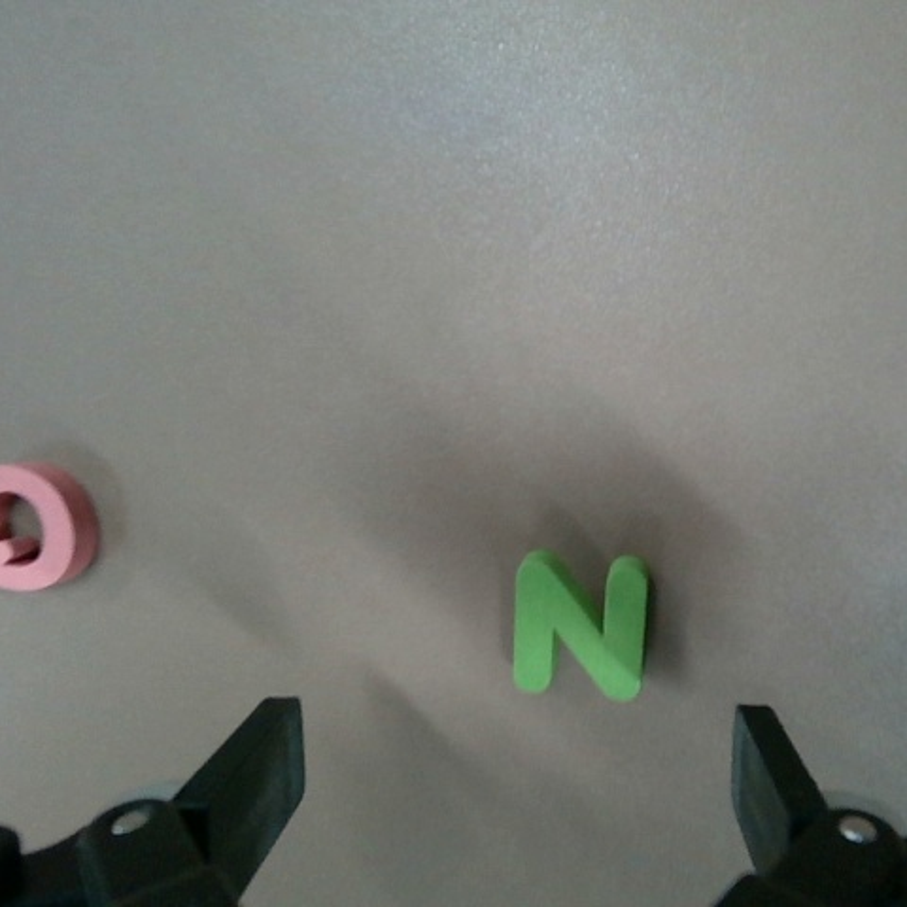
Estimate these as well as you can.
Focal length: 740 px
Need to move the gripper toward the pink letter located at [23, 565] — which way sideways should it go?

left

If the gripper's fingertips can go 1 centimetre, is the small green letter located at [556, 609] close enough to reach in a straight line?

No.

